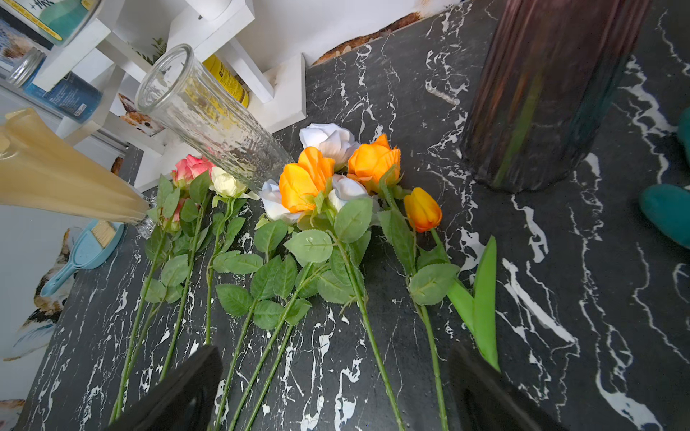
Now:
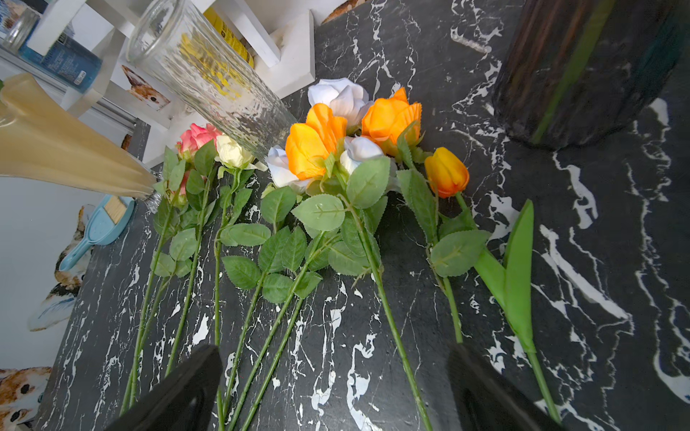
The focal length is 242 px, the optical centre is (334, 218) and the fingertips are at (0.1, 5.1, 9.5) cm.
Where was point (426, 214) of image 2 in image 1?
[404, 249]
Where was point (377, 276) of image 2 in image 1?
[362, 304]
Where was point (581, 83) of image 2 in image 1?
[529, 137]
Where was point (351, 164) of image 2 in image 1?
[338, 202]
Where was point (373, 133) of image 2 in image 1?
[358, 172]
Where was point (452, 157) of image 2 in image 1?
[427, 197]
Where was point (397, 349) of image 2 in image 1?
[381, 374]
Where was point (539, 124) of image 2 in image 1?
[498, 171]
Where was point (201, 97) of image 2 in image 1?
[202, 140]
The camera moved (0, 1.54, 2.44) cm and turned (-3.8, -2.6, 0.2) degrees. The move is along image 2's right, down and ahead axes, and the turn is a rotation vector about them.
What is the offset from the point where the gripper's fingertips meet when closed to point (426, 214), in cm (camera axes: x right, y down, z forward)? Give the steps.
Same point in image 1: (404, 249)
Lens distortion: small, but non-square pixels can throw off triangulation
Depth ≈ 20.5 cm
Right of the camera = (x - centre x) · depth / focal length = (426 - 334) · 20.5 / 242 = 7.8 cm
Down from the camera = (y - centre y) · depth / focal length = (214 - 218) · 20.5 / 242 = -0.3 cm
From the fingertips = (right, down, depth) - fingertips = (7.8, -0.3, 20.5) - (0.1, 5.1, 9.5) = (7.7, -5.4, 11.0) cm
Between the fingers? no
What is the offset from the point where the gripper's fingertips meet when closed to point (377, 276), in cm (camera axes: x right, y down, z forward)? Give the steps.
Same point in image 1: (362, 304)
Lens distortion: small, but non-square pixels can throw off triangulation
Depth ≈ 21.0 cm
Right of the camera ≈ 3.7 cm
Down from the camera ≈ 4.7 cm
From the fingertips = (right, down, depth) - fingertips = (3.7, 4.7, 21.0) - (0.1, 5.1, 9.5) = (3.6, -0.4, 11.5) cm
Between the fingers? no
